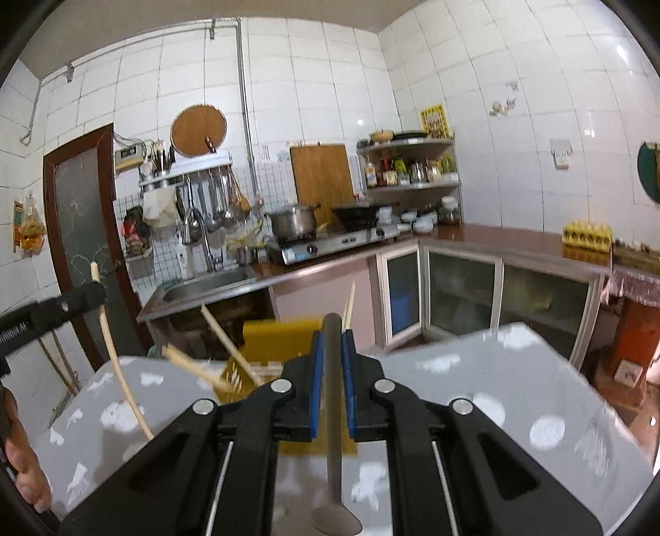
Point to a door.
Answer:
[83,231]

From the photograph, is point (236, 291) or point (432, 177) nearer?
point (236, 291)

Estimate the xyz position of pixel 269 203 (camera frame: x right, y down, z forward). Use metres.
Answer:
(-0.400, -0.434, 1.563)

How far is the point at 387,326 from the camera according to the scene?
1450 mm

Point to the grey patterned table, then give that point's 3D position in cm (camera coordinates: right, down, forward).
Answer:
(516,392), at (28.1, 18.5, 27.7)

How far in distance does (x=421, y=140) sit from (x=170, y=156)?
1.636 meters

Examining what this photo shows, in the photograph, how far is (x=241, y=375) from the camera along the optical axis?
0.297 metres

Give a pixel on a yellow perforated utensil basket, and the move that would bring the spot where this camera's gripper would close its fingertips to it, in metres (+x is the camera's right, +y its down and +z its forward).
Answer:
(285, 330), offset (-0.057, 0.036, 0.168)

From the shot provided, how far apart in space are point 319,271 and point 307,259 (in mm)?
93

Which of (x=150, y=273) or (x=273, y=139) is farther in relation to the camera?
(x=273, y=139)

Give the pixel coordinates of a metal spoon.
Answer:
(332, 433)

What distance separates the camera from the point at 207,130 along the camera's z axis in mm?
1269

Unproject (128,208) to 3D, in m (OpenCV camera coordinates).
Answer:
(-1.237, -0.381, 1.145)

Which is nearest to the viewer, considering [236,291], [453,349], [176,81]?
[453,349]

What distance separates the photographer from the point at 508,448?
41 mm

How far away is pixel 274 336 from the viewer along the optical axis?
29.9 centimetres

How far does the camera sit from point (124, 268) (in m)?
1.198

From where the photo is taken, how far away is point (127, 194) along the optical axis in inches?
44.30

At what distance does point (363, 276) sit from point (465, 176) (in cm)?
109.3

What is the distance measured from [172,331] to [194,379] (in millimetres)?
885

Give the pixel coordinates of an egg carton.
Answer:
[586, 239]

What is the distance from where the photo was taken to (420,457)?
0.045 metres
